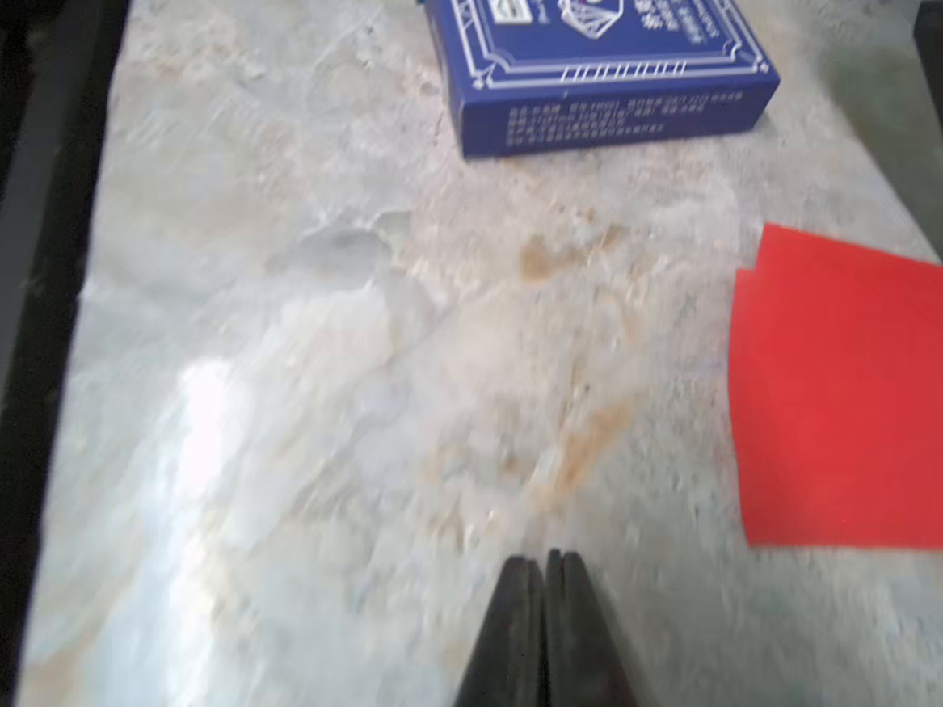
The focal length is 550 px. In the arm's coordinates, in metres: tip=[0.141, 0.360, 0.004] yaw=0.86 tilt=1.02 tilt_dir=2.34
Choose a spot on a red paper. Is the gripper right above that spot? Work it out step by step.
Red paper: pixel (919, 433)
Spot straight below the gripper: (536, 601)
Gap right in the picture ≈ 0.090 m
Gap up in the picture ≈ 0.034 m
Picture right, in the arm's axes = (cos(yaw), sin(yaw)) = (cos(0.86), sin(0.86)) = (0.652, 0.758)
Picture up, in the arm's axes = (-sin(yaw), cos(yaw)) = (-0.758, 0.652)
Move = gap right · picture right + gap up · picture up = 0.090 · (0.652, 0.758) + 0.034 · (-0.758, 0.652) = (0.033, 0.090) m
Target = tip + move = (0.141, 0.360) + (0.033, 0.090) = (0.174, 0.450) m
Distance to move = √(0.033² + 0.090²) = 0.096 m
Lined up (within 0.02 m)? 0.096 ≥ 0.02, so no
